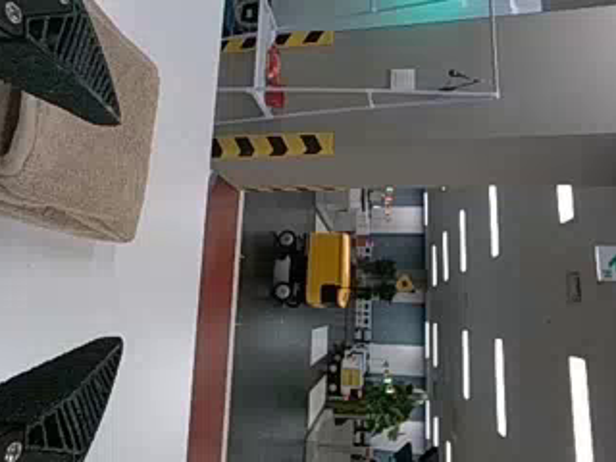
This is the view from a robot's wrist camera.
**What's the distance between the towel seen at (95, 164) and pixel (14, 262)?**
~9.1cm

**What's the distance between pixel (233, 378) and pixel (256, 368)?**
~56.9cm

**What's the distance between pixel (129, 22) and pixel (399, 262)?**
~1184.3cm

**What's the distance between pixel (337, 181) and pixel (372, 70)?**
~77.9cm

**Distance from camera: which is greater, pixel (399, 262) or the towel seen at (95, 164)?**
pixel (399, 262)

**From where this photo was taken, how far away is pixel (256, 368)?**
~363.7cm

